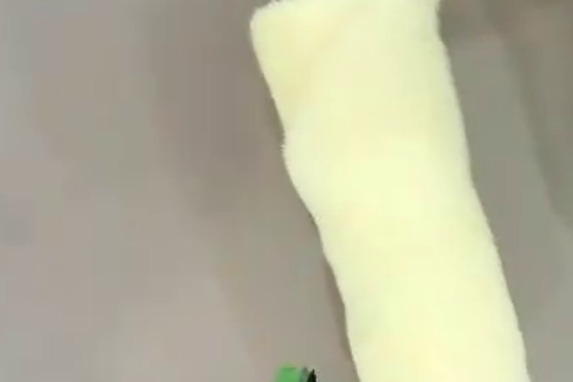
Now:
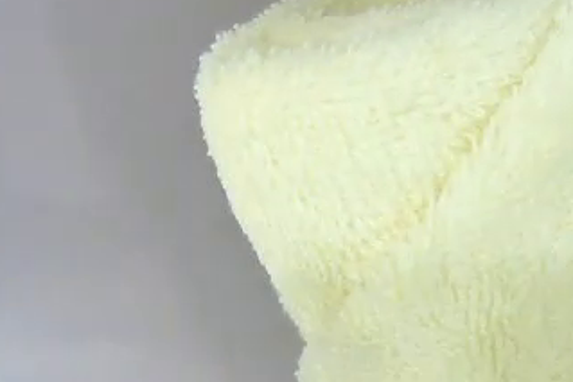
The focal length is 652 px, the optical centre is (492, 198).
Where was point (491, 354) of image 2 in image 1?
[386, 93]
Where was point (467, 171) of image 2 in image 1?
[372, 17]
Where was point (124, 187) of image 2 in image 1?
[180, 113]
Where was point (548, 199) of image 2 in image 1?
[401, 30]
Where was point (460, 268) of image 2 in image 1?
[372, 54]
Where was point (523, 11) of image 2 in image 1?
out of view
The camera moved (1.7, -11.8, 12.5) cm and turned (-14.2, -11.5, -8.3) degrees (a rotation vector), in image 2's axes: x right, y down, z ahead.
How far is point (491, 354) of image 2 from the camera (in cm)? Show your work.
Same point in image 1: (386, 93)
Lens distortion: small
With the camera's turn undone = (386, 93) rotated by (14.2, 11.5, 8.3) degrees = (545, -87)
Parallax in y = -87 - 354 = -441 px
Pixels from centre = -87 - 198 = -285 px
Depth = (focal length * move down - pixels from centre * move ahead) / parallax = (652 * (-11.8) - (-285) * 12.5) / (-441) = (-7693.6 - (-3562.5)) / (-441) = -4131.1 / (-441) = 9.4 cm
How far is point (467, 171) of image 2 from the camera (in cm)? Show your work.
Same point in image 1: (372, 17)
Lens distortion: too large to triangulate
Depth by eye ~ 8.0 cm
